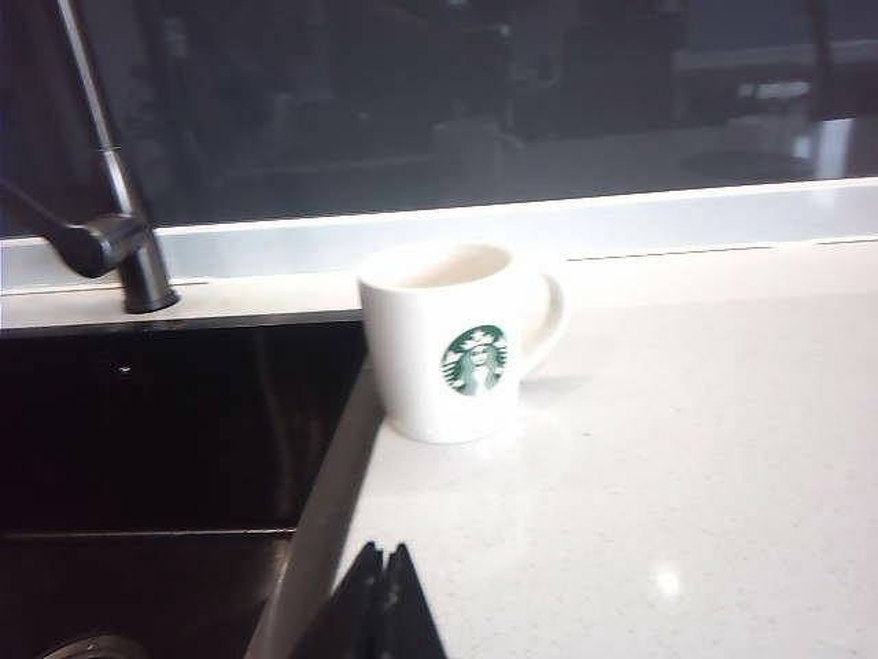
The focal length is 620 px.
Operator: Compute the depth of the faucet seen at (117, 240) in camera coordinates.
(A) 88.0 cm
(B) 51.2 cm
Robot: B
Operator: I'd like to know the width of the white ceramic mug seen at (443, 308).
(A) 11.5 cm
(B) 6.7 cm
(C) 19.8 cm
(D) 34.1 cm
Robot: A
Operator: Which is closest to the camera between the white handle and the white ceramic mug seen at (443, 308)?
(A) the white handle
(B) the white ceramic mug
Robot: B
